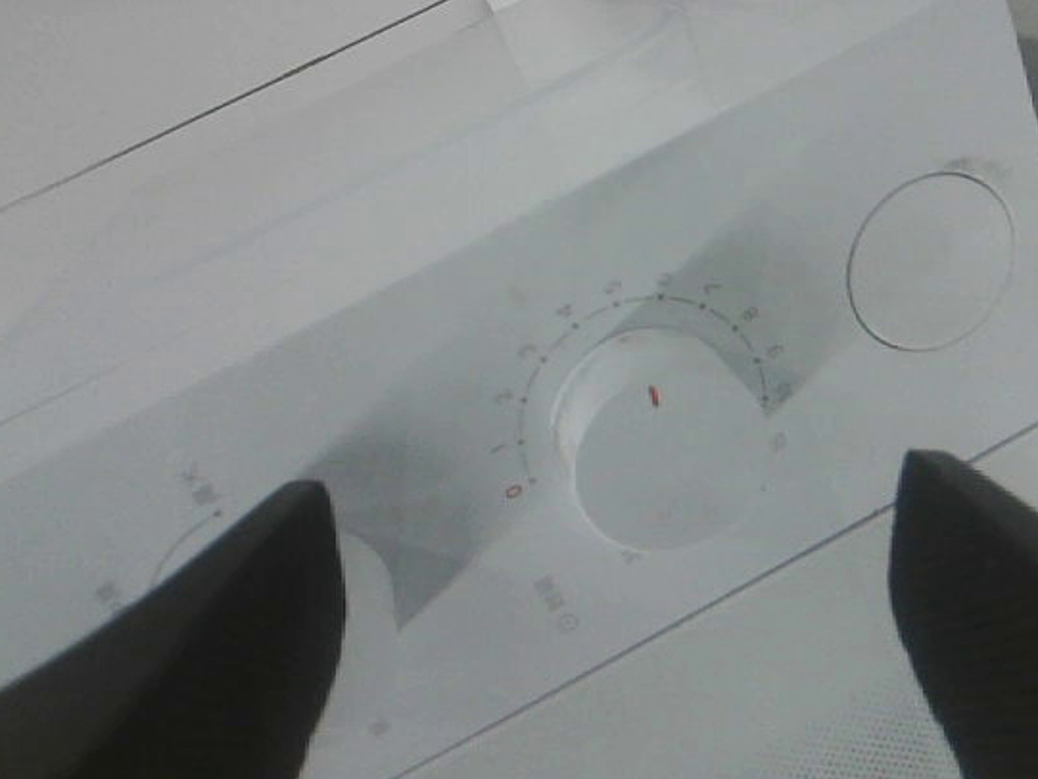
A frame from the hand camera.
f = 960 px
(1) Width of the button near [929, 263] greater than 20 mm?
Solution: yes
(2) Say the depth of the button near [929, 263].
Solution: 183 mm
